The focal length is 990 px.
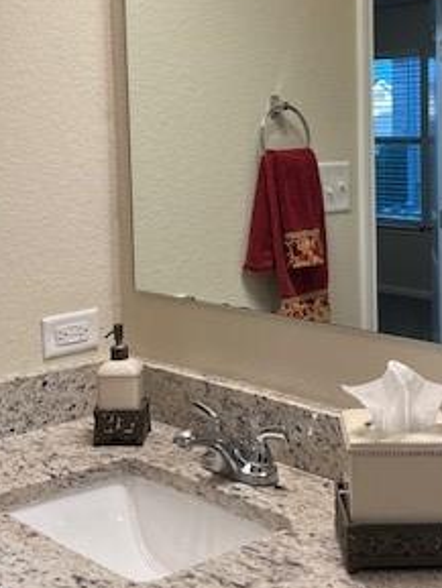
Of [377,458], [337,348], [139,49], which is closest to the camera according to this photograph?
[377,458]

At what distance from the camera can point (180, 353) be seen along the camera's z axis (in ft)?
5.71

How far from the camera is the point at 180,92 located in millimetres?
1679

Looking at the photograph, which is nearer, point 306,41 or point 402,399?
point 402,399

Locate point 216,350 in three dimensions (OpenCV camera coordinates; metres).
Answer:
(-0.01, 0.09, 1.67)

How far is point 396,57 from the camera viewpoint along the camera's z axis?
1.31 m

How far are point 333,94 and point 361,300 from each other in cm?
30

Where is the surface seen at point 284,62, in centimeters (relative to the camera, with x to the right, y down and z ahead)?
(10, -36, 150)

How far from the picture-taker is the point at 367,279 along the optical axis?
140 cm

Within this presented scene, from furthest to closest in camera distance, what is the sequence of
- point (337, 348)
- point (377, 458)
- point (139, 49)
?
point (139, 49) > point (337, 348) > point (377, 458)

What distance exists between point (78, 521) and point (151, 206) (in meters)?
0.55

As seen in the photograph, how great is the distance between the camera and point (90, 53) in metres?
1.73

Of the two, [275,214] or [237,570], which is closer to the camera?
[237,570]

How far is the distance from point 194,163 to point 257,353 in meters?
0.35

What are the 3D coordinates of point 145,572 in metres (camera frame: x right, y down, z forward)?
(-0.11, 0.41, 1.50)

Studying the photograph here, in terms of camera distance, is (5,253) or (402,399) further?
(5,253)

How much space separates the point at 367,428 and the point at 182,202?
0.64 metres

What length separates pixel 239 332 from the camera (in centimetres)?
162

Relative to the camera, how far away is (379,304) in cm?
139

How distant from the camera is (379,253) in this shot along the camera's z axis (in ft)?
4.51

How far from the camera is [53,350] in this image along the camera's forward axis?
174 centimetres

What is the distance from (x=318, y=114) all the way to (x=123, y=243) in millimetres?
521

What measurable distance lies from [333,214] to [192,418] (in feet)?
1.52
